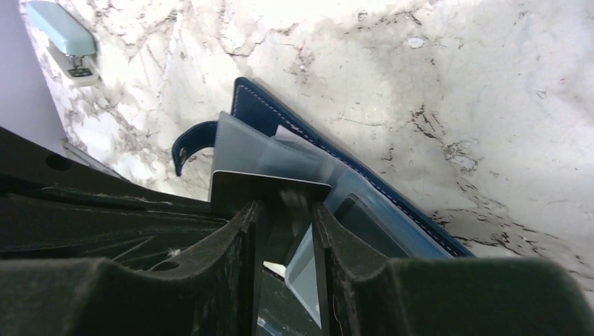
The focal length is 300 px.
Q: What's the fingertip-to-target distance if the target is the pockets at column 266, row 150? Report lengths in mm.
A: Something like 30 millimeters.
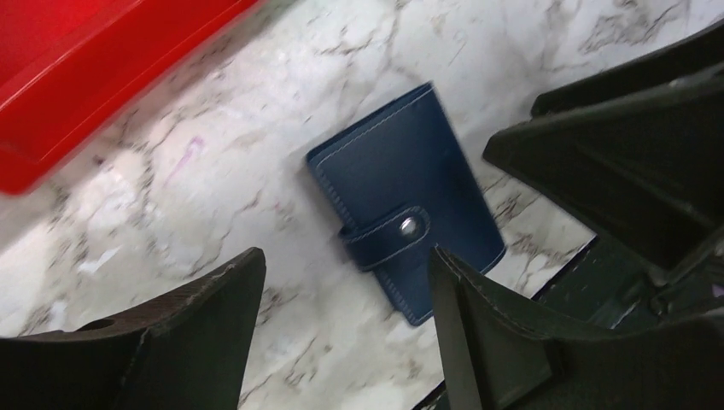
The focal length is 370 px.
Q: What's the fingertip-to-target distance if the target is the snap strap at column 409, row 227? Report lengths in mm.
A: Something like 42 millimeters.
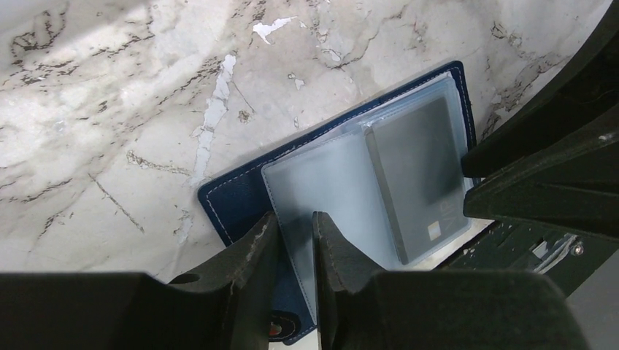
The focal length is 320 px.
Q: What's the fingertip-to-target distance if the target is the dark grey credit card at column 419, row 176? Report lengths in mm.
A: Something like 79 millimeters.
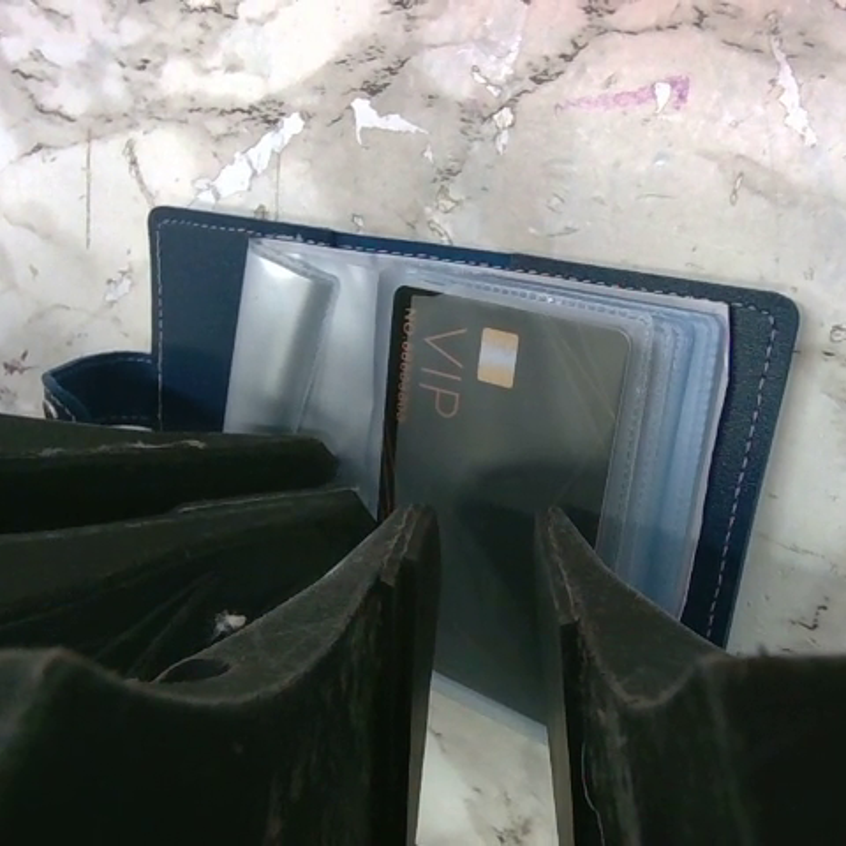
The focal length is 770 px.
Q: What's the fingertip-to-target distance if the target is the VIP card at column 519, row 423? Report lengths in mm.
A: Something like 25 millimeters.
